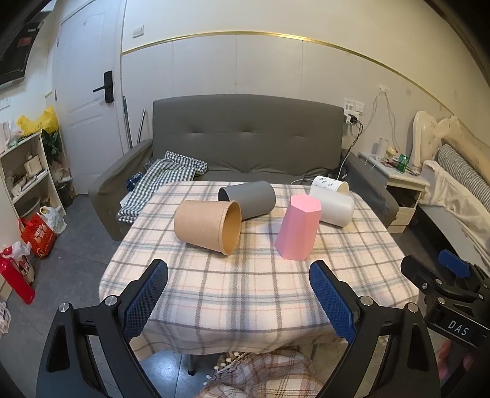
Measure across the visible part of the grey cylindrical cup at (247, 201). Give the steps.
Real size ≈ 7.1 cm
Edge pixels: (244, 183), (250, 218)
Apparent size = √((250 - 244)² + (218 - 183)²) = 36 px
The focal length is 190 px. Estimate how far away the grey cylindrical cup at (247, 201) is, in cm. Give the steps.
Distance from the camera = focal length · real size / apparent size = 190 · 7.1 / 36 = 37.5 cm
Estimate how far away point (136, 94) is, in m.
0.962
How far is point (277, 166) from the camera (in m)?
1.056
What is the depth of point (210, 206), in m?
0.281
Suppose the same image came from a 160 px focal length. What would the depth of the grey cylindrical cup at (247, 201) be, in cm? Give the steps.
Distance from the camera = focal length · real size / apparent size = 160 · 7.1 / 36 = 31.6 cm
